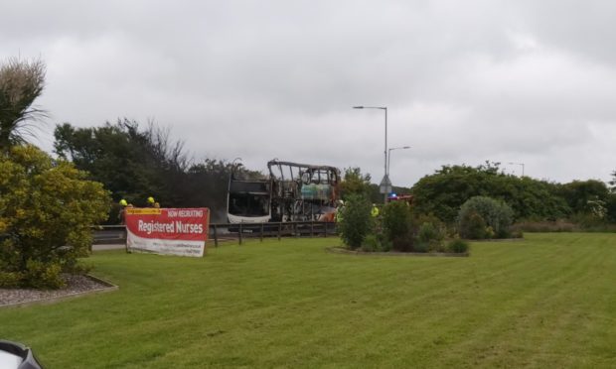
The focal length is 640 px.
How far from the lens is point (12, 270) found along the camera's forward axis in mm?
10930

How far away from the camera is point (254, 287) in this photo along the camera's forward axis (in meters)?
11.2

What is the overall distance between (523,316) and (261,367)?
14.4ft

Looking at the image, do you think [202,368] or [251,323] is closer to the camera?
[202,368]

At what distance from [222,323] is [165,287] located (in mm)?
3407

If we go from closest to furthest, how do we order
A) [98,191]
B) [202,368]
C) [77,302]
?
1. [202,368]
2. [77,302]
3. [98,191]

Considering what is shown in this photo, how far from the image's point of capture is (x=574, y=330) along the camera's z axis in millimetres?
8016

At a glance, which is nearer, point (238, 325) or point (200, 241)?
point (238, 325)

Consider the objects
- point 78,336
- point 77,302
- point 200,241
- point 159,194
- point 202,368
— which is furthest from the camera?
point 159,194

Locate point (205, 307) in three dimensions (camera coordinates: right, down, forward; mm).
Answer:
(-1477, 1777, 9188)

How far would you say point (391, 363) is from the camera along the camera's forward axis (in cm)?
636

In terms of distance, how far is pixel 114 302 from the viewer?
955cm

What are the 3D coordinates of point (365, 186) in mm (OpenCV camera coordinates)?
(6555, 285, 73375)

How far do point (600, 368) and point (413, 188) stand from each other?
1523 inches

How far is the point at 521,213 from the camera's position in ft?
148

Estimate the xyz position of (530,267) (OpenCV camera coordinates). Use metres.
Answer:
(5.58, 2.09, 16.08)

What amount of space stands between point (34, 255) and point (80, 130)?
43.4 metres

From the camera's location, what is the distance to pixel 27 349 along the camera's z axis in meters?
3.19

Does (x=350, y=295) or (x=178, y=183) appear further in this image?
(x=178, y=183)

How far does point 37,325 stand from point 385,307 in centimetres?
479

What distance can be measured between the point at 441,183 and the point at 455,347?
3612cm

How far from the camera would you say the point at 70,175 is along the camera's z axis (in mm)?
11539

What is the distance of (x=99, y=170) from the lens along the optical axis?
155 feet
